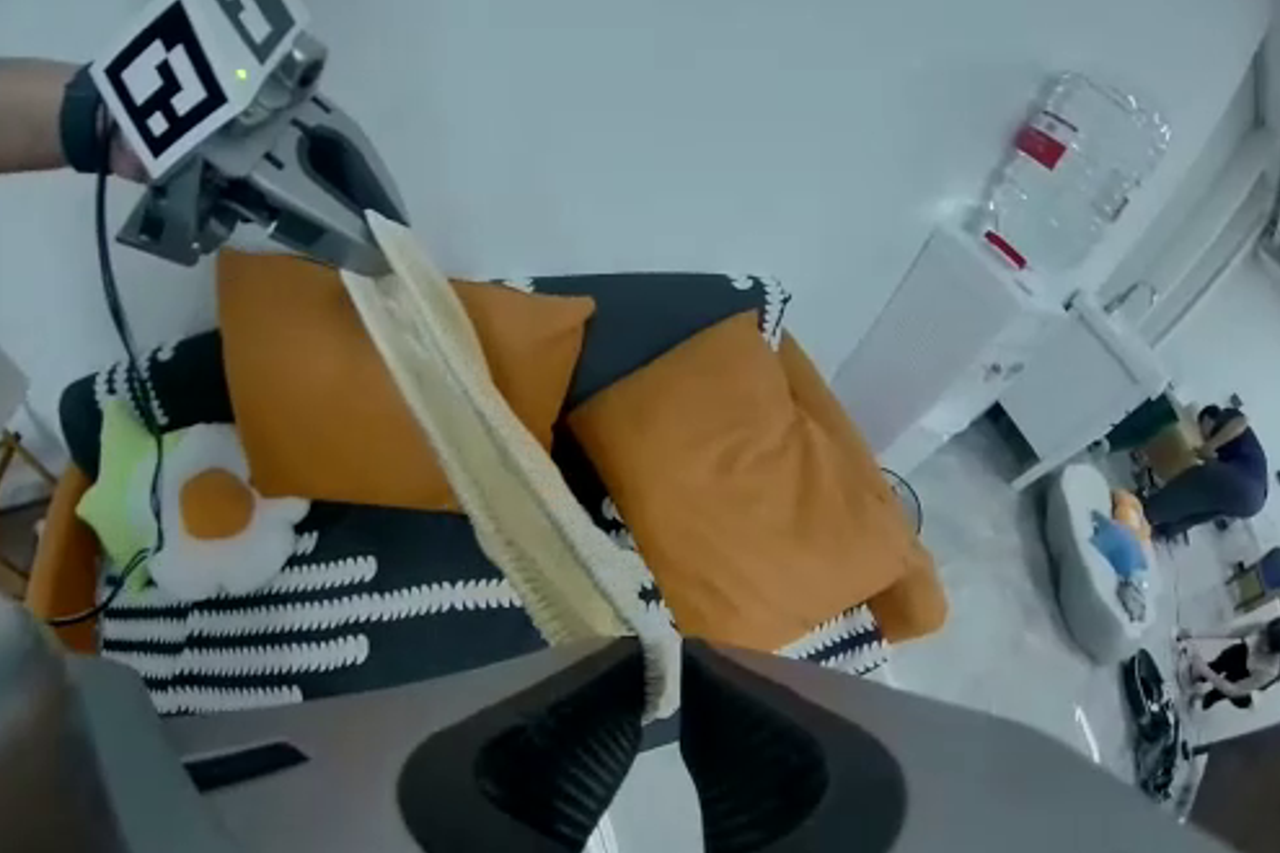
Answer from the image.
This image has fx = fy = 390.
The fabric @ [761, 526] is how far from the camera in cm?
56.1
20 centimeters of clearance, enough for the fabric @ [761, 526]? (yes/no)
No.
